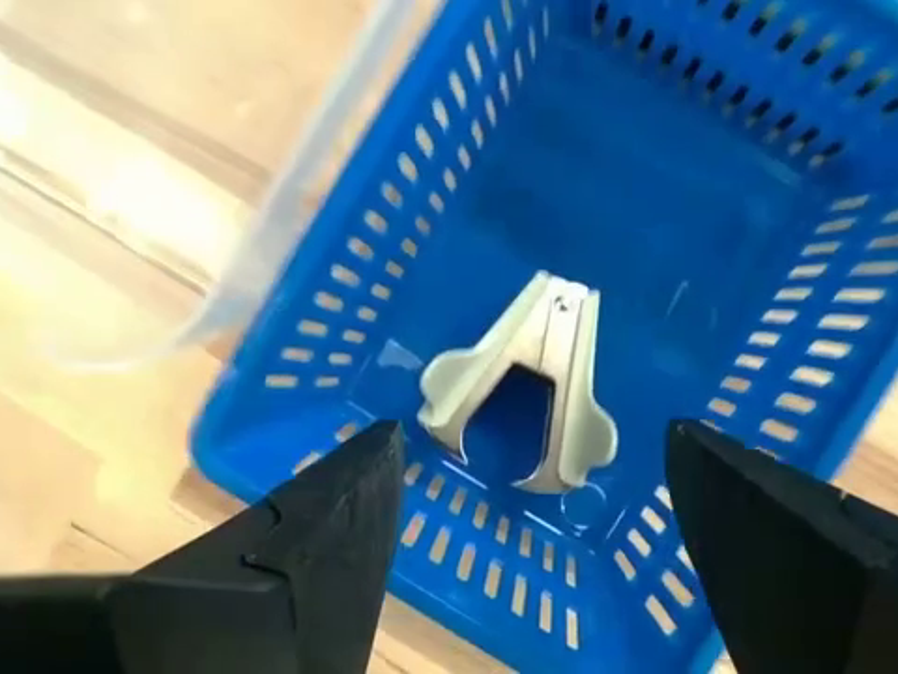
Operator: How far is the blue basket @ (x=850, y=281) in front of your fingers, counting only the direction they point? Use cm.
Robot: 4 cm from the fingertips.
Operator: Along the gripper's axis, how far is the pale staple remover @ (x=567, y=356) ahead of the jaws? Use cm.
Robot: I'd say 5 cm.
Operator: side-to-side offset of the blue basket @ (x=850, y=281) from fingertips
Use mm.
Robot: Maybe 74 mm to the right.
